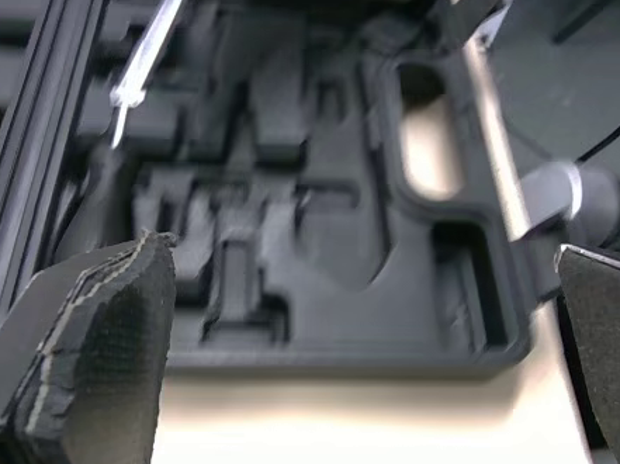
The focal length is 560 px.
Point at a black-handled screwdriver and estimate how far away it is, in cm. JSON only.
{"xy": [100, 222], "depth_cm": 21.9}
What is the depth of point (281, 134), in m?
0.262
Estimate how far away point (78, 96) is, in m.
0.241
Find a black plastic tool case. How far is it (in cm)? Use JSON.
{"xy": [315, 265], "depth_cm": 23.1}
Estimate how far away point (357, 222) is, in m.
0.248
